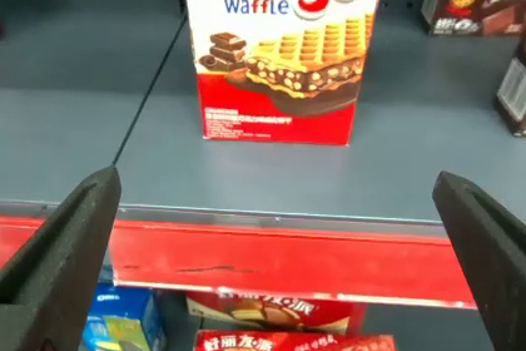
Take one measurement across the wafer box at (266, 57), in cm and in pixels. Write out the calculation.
Real size ≈ 9.6 cm
Edge pixels: (194, 57), (367, 57)
Size in the image = 367 - 194 = 173 px
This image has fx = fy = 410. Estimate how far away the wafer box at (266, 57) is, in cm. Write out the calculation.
Depth = focal length · real size / size in the image = 410 · 9.6 / 173 = 22.8 cm
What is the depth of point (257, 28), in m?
0.22
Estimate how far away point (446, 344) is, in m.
0.60
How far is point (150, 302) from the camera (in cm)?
53.3
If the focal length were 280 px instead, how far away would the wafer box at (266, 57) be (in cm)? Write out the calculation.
Depth = focal length · real size / size in the image = 280 · 9.6 / 173 = 15.5 cm
